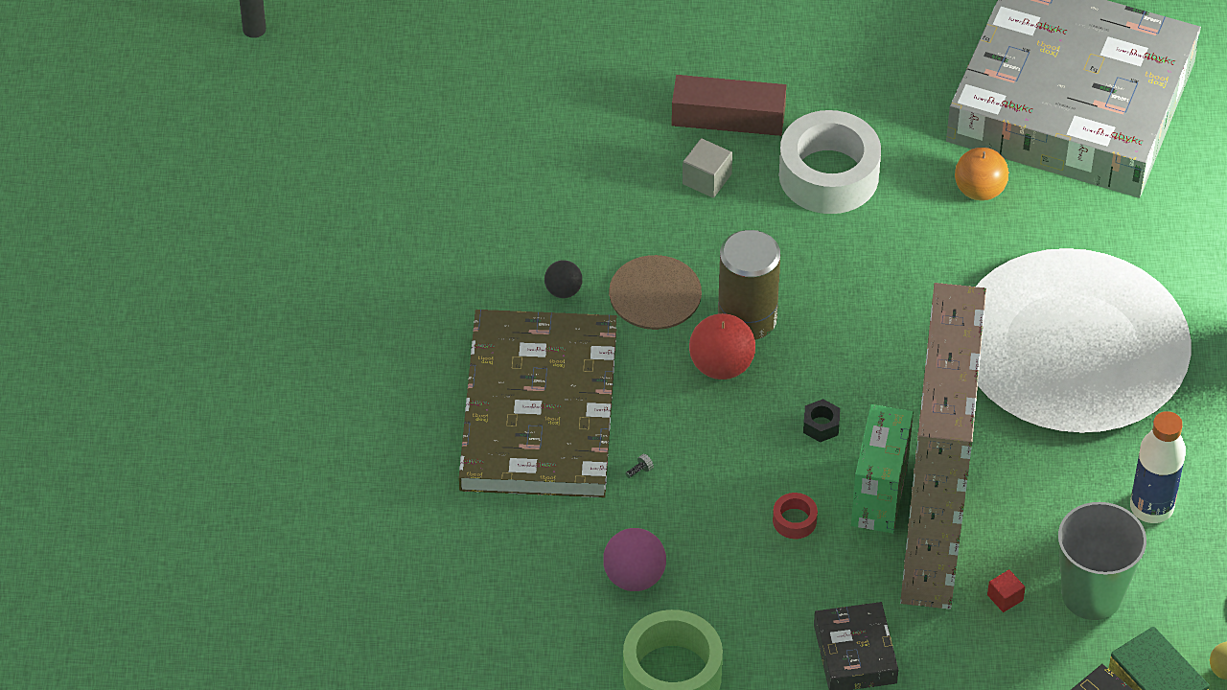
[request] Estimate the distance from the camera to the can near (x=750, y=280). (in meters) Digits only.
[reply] 4.12
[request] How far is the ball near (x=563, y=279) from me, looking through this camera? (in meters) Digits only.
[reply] 4.22
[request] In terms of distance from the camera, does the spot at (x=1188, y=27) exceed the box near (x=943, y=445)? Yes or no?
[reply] yes
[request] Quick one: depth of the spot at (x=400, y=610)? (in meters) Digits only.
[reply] 3.99
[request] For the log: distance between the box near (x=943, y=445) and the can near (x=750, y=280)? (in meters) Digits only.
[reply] 0.43
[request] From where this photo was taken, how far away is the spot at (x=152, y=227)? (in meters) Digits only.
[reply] 4.31
